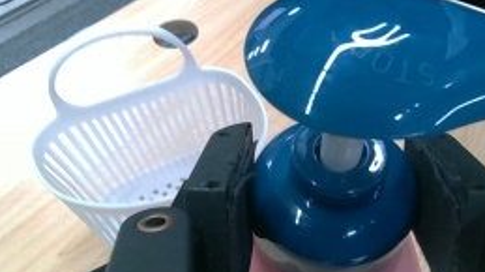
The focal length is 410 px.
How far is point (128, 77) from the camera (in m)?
0.409
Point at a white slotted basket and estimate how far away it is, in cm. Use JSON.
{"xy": [120, 147], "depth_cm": 29.3}
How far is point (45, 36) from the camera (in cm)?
143.2
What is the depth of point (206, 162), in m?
0.086
